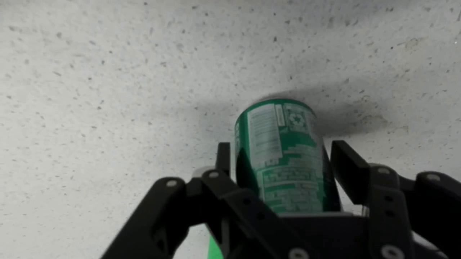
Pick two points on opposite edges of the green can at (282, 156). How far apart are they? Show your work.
Physical span ≈ 5.1 cm
Opposite edges: (235, 162), (324, 152)
Apparent span = sqrt((324 - 235)^2 + (162 - 152)^2) = 90 px
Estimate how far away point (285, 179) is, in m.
0.13
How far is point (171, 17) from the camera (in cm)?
13.4
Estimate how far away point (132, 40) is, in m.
0.14
